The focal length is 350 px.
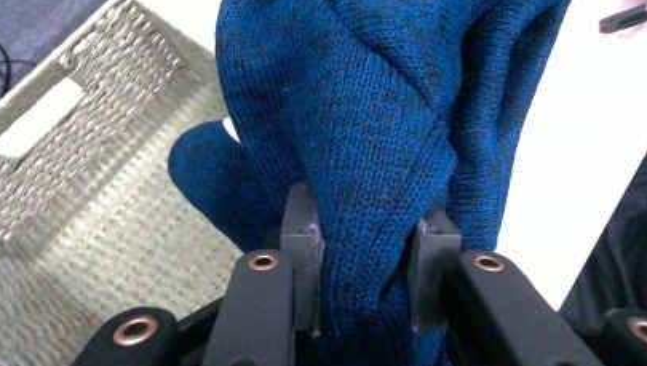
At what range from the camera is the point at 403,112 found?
0.083 meters

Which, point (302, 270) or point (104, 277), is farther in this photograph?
point (104, 277)

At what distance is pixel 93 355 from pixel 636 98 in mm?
528

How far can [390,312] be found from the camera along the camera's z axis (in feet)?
0.269

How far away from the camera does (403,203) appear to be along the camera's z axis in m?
0.082

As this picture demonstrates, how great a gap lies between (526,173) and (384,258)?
354 millimetres

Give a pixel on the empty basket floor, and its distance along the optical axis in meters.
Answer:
(88, 234), 0.347 meters

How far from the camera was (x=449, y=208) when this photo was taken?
0.102 metres

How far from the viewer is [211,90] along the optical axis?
38.1cm

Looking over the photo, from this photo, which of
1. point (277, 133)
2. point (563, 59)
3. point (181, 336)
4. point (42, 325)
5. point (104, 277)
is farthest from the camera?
point (563, 59)

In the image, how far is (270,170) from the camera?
0.109 m

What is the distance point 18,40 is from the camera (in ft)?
1.292

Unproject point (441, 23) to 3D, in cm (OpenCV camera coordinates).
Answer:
(3.0, -4.0, 8.7)

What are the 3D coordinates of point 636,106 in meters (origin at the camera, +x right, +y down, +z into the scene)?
(0.351, -0.086, 0.386)

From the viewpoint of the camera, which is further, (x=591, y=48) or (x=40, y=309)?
(x=591, y=48)

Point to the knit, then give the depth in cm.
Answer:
(369, 138), 8.1 cm

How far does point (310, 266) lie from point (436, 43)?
62 millimetres

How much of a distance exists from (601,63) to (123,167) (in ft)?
1.790

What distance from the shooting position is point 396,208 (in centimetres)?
8.1
